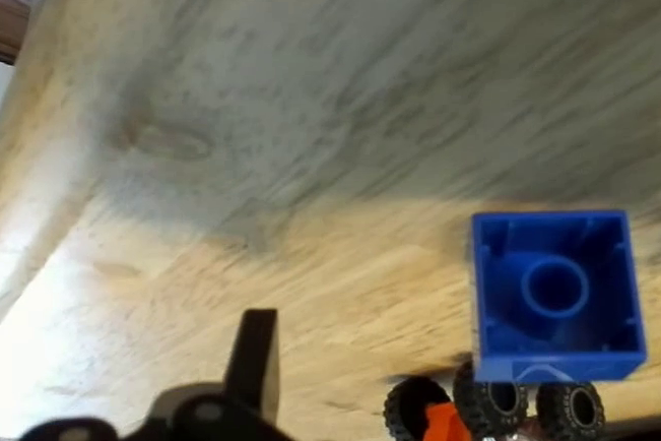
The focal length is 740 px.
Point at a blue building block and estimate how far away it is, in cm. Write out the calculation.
Pixel: (560, 322)
Endpoints: (556, 212), (560, 381)
Span in pixels = √((560 - 556)² + (381 - 212)²) = 169 px
True span ≈ 3.5 cm
Distance = focal length · true span / span in pixels = 740 · 3.5 / 169 = 15.3 cm
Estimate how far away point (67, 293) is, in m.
0.211
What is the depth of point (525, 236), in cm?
15.6
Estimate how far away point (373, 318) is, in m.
0.229
